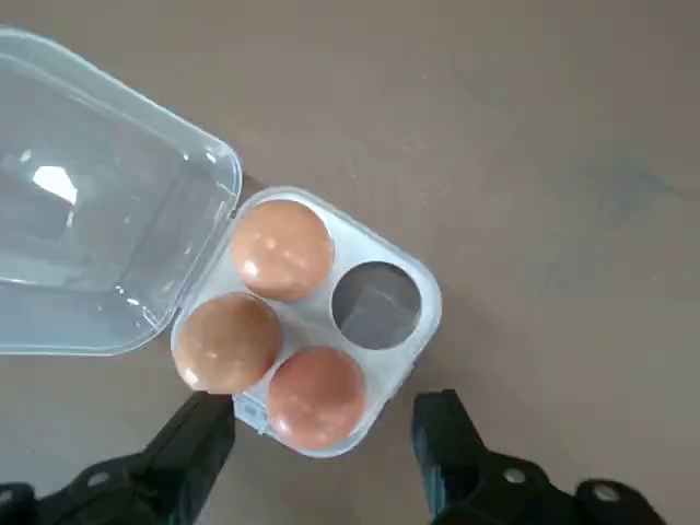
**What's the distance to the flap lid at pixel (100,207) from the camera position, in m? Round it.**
It's about 0.17 m away.

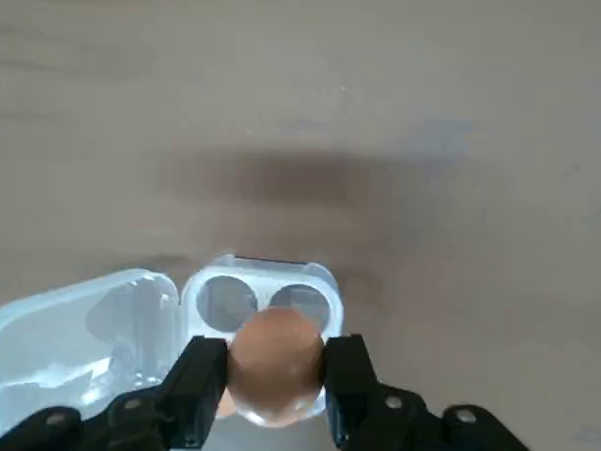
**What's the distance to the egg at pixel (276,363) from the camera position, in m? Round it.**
It's about 0.12 m away.

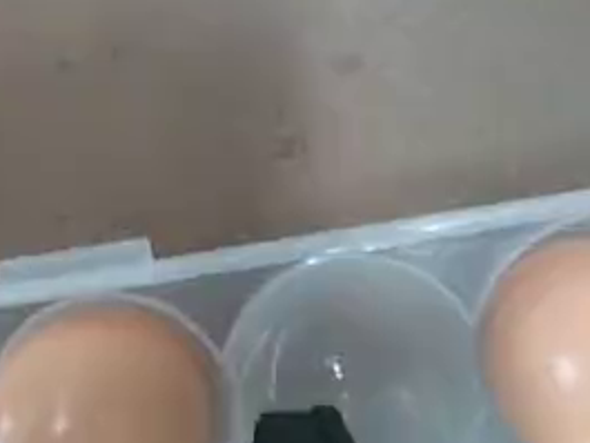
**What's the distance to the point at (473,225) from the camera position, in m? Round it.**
It's about 0.16 m away.

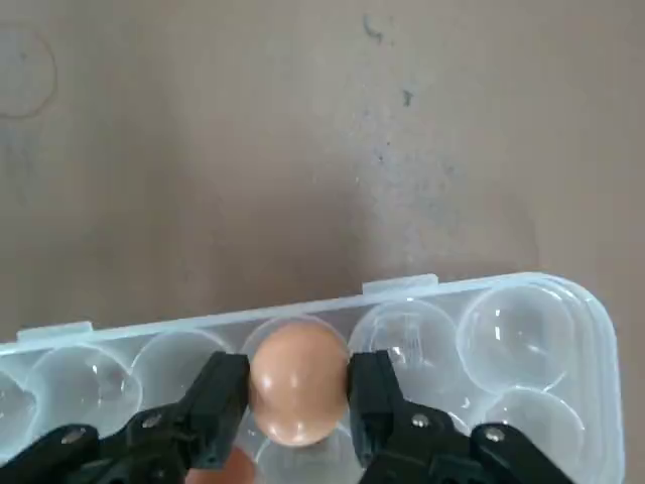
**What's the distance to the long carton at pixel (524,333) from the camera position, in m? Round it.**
It's about 0.18 m away.

